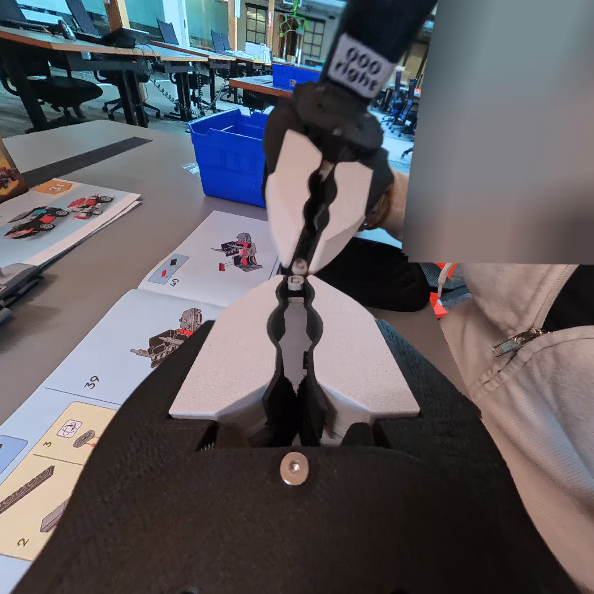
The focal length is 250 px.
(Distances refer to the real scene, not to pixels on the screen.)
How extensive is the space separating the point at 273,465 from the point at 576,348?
0.195 m

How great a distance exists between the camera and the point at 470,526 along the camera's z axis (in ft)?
0.138

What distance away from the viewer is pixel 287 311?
25.8 centimetres

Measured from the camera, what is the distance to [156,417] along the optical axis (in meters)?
0.062

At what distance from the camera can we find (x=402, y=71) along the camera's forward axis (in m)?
4.899

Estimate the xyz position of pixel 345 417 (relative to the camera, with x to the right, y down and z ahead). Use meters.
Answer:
(0.013, 0.032, 0.067)

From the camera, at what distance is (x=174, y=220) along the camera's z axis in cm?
35.2

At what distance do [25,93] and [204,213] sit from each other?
2459 millimetres

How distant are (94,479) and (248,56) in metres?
6.921

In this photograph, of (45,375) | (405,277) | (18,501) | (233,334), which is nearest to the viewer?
(233,334)

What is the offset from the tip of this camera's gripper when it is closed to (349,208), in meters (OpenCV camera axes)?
(0.033, -0.045, 0.011)

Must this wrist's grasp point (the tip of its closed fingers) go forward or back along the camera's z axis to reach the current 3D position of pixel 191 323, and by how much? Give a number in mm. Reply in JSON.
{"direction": "forward", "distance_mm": 81}

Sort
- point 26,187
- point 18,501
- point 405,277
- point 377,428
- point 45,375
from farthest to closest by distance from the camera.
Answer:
point 26,187 > point 405,277 > point 45,375 > point 18,501 > point 377,428

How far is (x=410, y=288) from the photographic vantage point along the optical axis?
0.287 m

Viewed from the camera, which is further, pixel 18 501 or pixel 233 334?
pixel 18 501

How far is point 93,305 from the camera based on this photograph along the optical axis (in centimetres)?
22.4

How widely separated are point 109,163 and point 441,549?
2.052 ft

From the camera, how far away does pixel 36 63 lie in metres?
1.913

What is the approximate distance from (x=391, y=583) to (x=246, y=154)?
41.7 centimetres

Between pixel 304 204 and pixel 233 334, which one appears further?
pixel 304 204

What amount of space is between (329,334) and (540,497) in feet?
0.689

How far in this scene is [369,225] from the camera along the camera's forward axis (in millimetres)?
301

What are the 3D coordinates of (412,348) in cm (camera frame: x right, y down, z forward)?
(3.8, 1.7, 8.2)

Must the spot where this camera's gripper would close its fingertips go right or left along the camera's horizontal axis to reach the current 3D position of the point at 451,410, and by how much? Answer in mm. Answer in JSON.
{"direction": "right", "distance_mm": 40}

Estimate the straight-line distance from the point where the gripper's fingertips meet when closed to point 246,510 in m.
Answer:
0.111

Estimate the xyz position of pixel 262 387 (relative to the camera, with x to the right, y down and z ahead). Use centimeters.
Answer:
(-1.0, 2.5, 6.9)

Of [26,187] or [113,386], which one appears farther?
[26,187]
